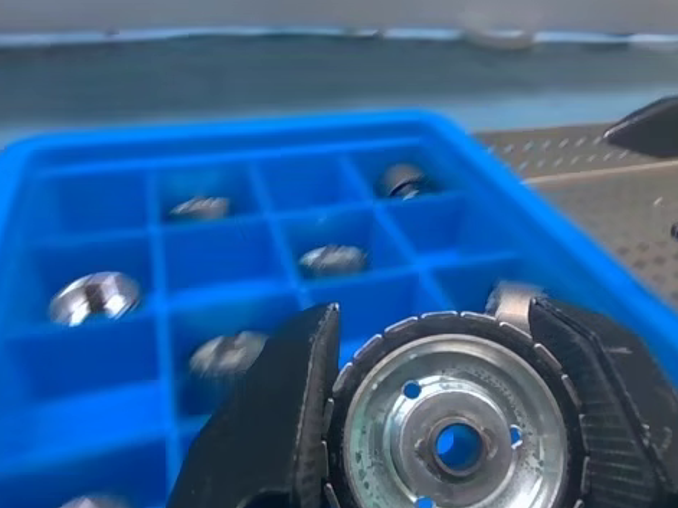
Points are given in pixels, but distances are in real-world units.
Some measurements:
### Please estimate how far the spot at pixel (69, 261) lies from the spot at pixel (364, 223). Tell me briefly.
approx 5.3 inches

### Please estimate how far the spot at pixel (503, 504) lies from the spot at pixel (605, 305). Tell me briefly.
approx 5.8 inches

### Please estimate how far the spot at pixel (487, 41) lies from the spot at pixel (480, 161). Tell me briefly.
approx 17.8 inches

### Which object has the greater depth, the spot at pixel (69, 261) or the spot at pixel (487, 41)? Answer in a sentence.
The farther one is the spot at pixel (487, 41).

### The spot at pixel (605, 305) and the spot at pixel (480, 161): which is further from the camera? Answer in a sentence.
The spot at pixel (480, 161) is further.

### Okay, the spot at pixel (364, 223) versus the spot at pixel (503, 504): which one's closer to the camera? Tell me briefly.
The spot at pixel (503, 504), by the look of it.

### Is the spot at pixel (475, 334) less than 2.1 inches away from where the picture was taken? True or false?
False

